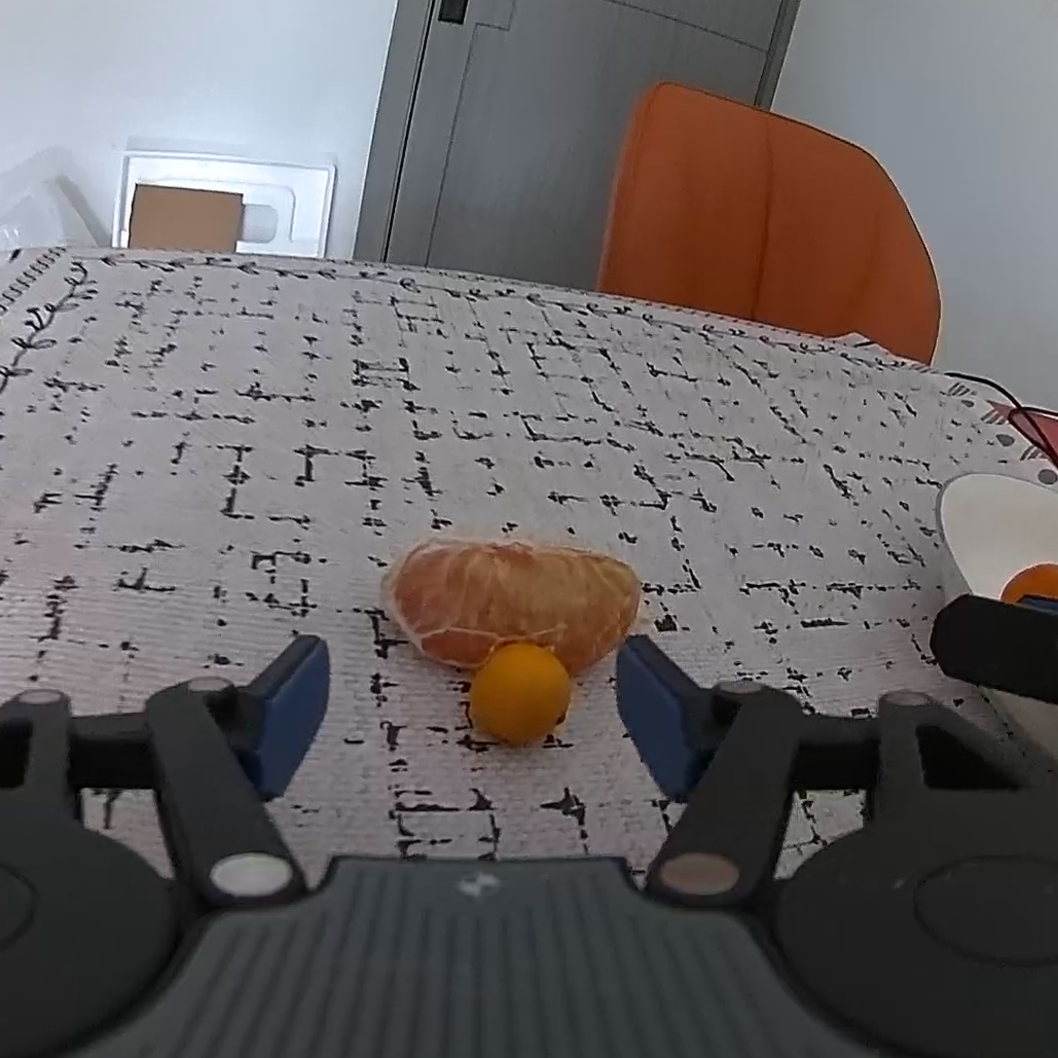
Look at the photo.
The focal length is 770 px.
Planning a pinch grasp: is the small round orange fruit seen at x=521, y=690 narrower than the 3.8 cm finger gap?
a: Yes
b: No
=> a
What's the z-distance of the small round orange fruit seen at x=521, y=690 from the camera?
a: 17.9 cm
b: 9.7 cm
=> a
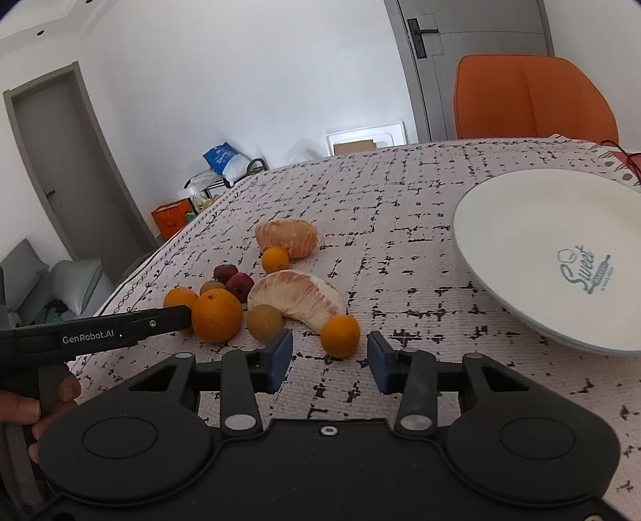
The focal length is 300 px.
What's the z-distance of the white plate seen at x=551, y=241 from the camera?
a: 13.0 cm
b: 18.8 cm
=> b
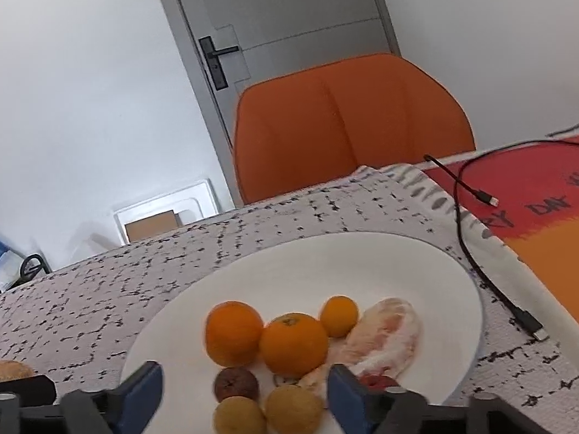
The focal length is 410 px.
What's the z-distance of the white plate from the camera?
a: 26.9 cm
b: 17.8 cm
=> a
